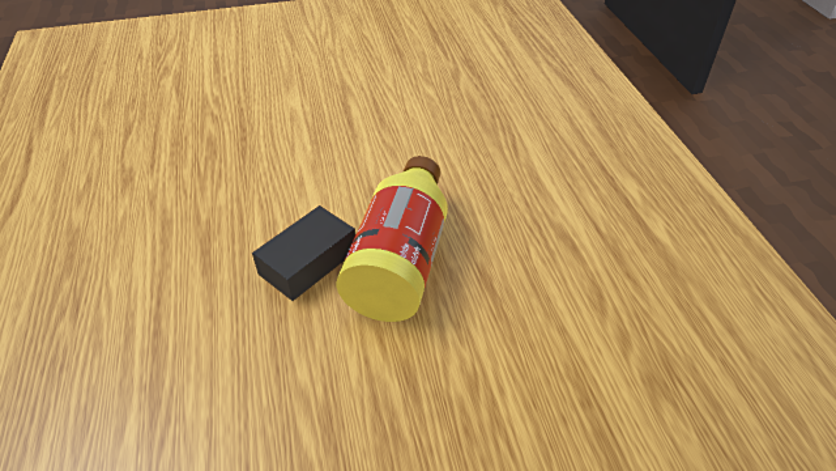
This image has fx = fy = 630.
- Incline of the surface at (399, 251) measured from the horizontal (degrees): 23
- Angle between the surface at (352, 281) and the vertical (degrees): 0
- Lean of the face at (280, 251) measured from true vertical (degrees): 90
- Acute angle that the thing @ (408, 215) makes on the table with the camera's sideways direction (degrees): 76
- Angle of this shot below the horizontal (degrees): 46
